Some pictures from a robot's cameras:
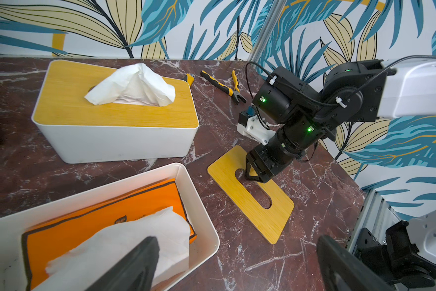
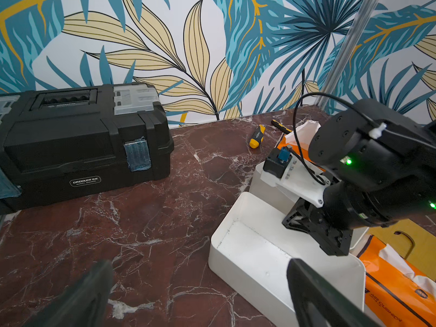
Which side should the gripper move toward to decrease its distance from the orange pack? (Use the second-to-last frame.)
left
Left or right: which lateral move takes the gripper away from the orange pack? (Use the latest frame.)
left
